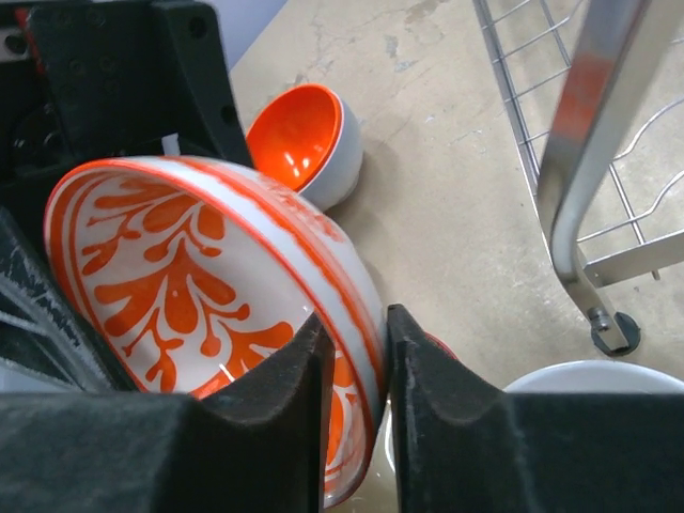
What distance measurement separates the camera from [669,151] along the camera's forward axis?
26.3cm

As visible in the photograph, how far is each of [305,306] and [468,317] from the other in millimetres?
176

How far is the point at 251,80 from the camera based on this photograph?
652mm

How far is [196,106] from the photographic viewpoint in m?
0.17

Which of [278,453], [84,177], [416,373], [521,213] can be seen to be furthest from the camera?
[521,213]

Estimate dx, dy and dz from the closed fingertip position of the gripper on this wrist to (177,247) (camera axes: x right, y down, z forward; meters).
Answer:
(-0.061, -0.021, 0.010)

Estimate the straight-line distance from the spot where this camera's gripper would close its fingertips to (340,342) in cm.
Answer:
4.8

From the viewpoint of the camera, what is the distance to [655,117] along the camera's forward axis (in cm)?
27.4

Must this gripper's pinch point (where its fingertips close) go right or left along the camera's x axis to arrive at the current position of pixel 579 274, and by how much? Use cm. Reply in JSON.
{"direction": "right", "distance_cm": 7.8}

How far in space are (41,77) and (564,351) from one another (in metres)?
0.27

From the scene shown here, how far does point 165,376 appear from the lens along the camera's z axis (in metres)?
0.17

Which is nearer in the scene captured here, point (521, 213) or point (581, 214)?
point (581, 214)

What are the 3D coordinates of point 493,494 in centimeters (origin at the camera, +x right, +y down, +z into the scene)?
(1.6, 2.4, 4.6)

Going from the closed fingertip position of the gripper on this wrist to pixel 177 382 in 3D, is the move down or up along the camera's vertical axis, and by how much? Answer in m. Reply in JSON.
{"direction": "down", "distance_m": 0.027}

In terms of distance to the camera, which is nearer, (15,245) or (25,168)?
(15,245)

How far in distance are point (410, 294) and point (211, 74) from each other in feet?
0.71

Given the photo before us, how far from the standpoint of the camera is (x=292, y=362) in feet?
0.31

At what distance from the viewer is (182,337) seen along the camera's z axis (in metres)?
0.17

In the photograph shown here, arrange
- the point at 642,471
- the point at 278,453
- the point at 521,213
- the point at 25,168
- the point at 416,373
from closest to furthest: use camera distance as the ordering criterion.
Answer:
the point at 642,471 → the point at 278,453 → the point at 416,373 → the point at 25,168 → the point at 521,213

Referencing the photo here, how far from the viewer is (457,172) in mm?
358

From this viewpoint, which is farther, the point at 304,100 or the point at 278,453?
the point at 304,100

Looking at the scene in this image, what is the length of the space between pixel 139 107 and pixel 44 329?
3.66 inches

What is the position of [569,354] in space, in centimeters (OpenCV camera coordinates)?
(13.0, 5.6, 25.6)

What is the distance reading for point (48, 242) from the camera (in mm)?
137

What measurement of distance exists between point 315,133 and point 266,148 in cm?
4.9

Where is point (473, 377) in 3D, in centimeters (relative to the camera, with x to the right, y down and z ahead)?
(2.5, 2.3, 8.6)

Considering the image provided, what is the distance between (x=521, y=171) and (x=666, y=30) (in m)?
0.25
